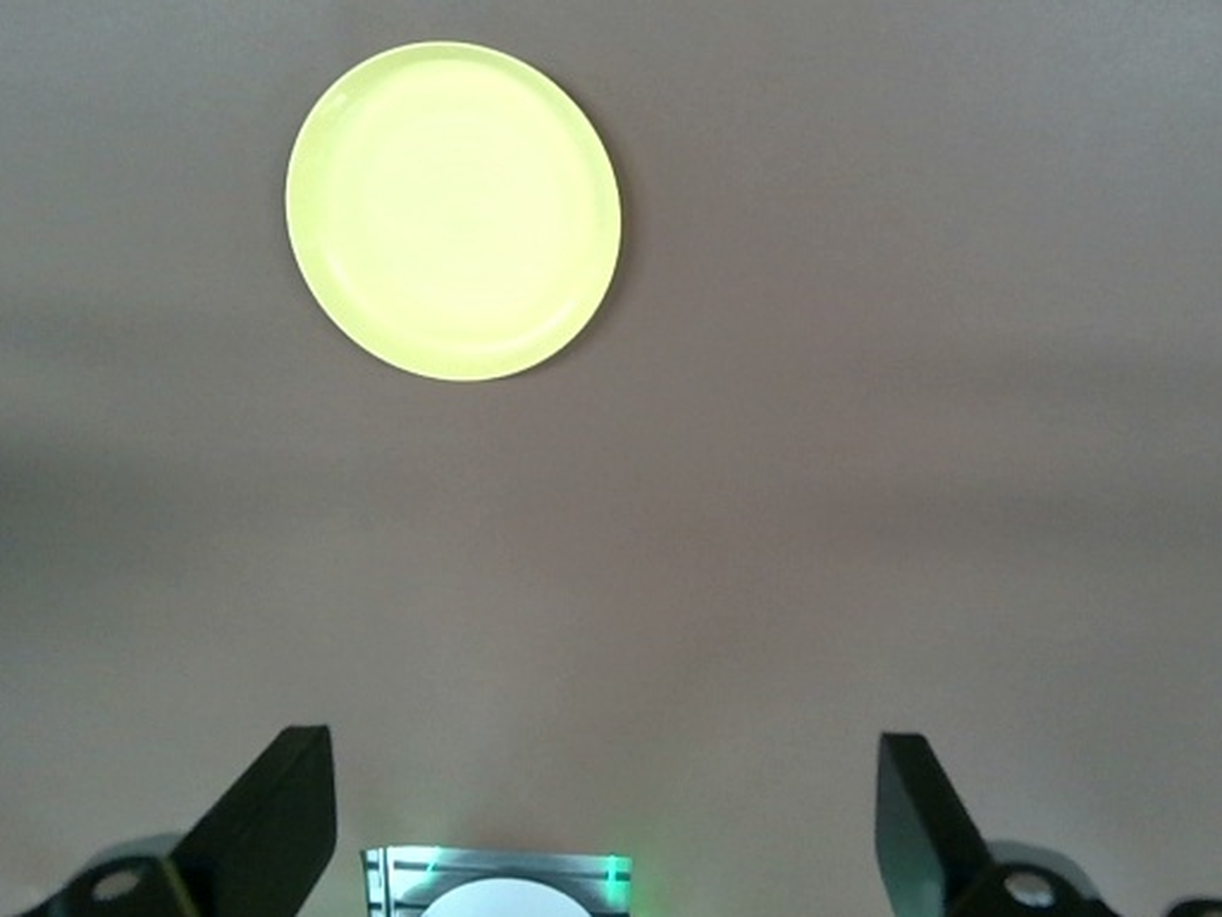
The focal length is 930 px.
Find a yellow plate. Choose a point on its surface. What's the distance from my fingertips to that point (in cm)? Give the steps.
Where the fingertips would meet: pixel (615, 755), depth ≈ 16.4 cm
Yellow plate: pixel (449, 199), depth ≈ 52.3 cm
Forward = object depth - fingertip depth = 52.3 - 16.4 = 35.9 cm
Right of the fingertips ≈ -11.8 cm
Down from the fingertips ≈ -18.4 cm
Total distance = sqrt(forward^2 + right^2 + down^2) = sqrt(35.9^2 + (-11.8)^2 + (-18.4)^2) = 42.0 cm
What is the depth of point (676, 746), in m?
0.65
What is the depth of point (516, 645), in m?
0.62
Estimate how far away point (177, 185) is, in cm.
52.3
